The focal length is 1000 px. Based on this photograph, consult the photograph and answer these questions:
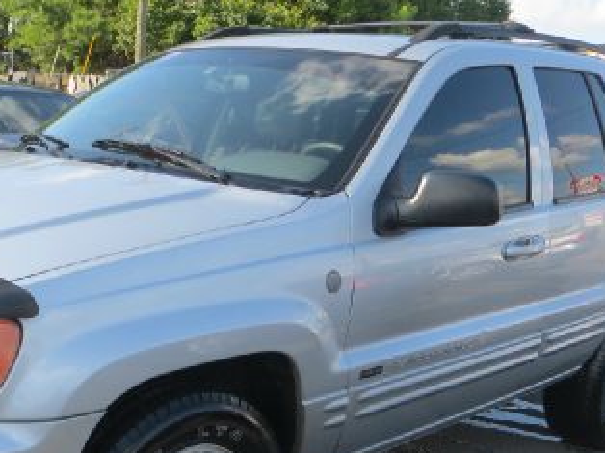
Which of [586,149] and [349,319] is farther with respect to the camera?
[586,149]

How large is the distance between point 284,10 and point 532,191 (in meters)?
31.7

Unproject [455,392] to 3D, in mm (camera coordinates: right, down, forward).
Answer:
(586, 640, 3899)

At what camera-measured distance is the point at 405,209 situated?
11.0ft

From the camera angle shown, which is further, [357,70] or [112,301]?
[357,70]

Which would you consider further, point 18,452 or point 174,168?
point 174,168

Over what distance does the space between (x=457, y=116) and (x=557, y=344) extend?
127 centimetres

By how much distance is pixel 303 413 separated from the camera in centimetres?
315

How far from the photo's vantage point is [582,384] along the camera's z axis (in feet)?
16.8

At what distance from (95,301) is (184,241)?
39 cm

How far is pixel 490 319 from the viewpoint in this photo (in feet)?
13.1

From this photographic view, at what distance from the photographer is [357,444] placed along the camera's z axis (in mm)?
3501

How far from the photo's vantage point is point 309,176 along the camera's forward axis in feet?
11.0

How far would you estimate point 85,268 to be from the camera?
2530 mm

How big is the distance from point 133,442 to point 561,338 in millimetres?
2541

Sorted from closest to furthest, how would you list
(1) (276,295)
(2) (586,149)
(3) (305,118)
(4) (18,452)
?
1. (4) (18,452)
2. (1) (276,295)
3. (3) (305,118)
4. (2) (586,149)

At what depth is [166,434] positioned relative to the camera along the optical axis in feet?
8.71

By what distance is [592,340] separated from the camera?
491 centimetres

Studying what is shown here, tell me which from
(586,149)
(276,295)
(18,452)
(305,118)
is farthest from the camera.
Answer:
(586,149)

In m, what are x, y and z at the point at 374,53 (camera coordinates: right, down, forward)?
(0.26, -0.65, 3.90)

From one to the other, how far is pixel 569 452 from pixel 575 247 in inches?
52.5

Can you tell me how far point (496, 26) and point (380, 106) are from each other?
1.21 m

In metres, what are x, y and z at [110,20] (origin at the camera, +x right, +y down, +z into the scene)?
(-7.56, -8.10, 39.62)
